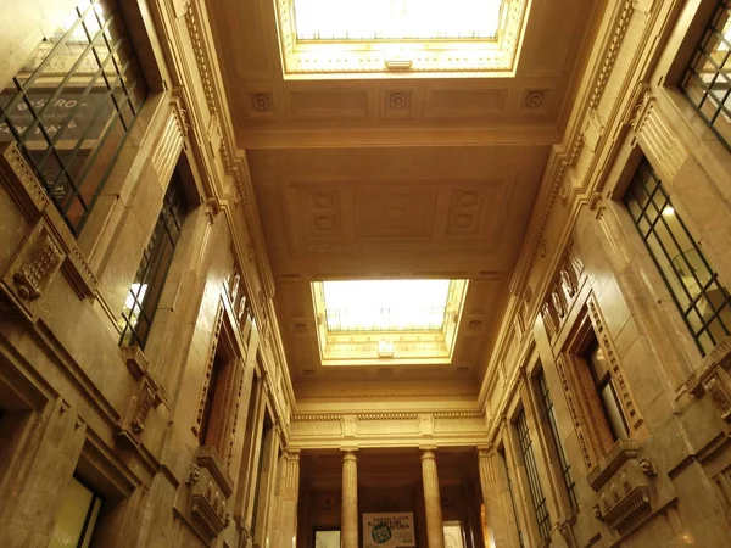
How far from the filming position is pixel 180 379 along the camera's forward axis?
19.1 feet

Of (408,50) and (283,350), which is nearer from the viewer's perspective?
(408,50)

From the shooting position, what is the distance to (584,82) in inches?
304

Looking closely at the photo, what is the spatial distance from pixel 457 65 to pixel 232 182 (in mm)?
3937

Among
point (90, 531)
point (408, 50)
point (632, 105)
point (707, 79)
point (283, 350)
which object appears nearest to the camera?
point (90, 531)

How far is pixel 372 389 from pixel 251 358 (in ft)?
21.0

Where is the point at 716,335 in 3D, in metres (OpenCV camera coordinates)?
(3.40, 0.59, 5.16)

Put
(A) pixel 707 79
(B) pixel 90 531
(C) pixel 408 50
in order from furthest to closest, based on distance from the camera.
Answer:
(C) pixel 408 50 → (A) pixel 707 79 → (B) pixel 90 531

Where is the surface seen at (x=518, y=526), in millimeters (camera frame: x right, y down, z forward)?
(3525, 5827, 12305)

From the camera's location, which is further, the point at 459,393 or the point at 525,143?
the point at 459,393

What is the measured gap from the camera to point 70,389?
378 cm

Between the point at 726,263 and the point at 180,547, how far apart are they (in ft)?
19.6

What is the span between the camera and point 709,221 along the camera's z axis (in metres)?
4.94

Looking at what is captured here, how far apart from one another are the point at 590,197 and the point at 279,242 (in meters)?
5.73

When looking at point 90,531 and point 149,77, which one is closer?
point 90,531

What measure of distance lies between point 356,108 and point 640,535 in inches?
274

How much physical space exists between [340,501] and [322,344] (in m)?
5.74

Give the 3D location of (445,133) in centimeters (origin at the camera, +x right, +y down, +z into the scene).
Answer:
(130, -229, 870)

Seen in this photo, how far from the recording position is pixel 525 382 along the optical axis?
35.2 feet

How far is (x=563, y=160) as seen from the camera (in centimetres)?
830

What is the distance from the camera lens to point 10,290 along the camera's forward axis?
3.06 metres

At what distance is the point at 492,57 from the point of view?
27.7 feet

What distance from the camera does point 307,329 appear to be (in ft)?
43.5
